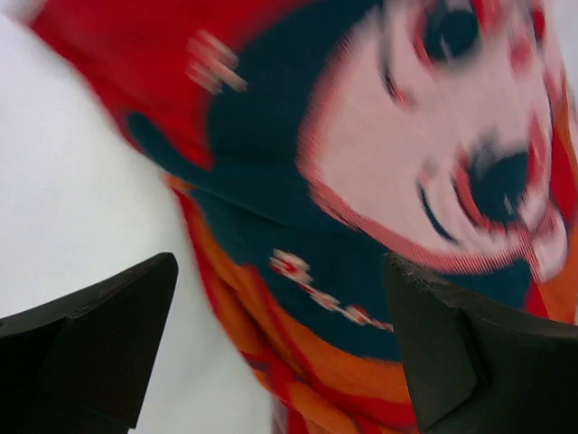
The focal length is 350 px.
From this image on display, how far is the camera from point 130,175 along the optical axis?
34.8cm

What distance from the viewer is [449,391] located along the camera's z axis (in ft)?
0.29

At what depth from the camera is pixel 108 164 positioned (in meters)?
0.34

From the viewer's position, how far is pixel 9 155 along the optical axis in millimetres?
331

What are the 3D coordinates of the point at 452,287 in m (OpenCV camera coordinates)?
(0.046, 0.019, 0.101)

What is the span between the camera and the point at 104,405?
94mm

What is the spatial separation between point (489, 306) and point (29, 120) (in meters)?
0.39

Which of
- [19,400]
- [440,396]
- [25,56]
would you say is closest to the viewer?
[19,400]

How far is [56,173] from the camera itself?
13.38 inches

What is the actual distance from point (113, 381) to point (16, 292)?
34.6 centimetres

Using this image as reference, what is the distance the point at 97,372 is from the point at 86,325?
1.5 cm

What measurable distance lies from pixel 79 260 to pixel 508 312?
39.1 centimetres

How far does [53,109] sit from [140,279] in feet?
0.97

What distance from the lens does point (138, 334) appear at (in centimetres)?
11.5

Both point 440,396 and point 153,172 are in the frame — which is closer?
point 440,396

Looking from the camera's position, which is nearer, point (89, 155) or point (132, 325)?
point (132, 325)

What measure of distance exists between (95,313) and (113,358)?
1.8 cm

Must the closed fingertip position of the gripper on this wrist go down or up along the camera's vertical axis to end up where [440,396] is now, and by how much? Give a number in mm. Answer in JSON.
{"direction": "down", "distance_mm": 31}

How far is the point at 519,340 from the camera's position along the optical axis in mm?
60

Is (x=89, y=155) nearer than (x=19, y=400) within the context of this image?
No

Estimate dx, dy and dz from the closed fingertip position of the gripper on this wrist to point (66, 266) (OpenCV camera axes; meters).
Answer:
(-0.228, 0.030, 0.213)

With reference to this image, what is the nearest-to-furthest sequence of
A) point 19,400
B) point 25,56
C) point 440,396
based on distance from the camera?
point 19,400
point 440,396
point 25,56

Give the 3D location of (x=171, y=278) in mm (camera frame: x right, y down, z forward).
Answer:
(-51, 24, 148)

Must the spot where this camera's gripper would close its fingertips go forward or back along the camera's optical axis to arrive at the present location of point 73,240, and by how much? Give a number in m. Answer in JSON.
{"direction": "forward", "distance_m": 0.210}

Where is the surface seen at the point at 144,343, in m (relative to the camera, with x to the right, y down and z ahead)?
(-0.050, 0.041, 0.120)

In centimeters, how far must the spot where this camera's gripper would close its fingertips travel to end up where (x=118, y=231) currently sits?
27.3

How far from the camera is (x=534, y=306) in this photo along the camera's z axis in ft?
0.77
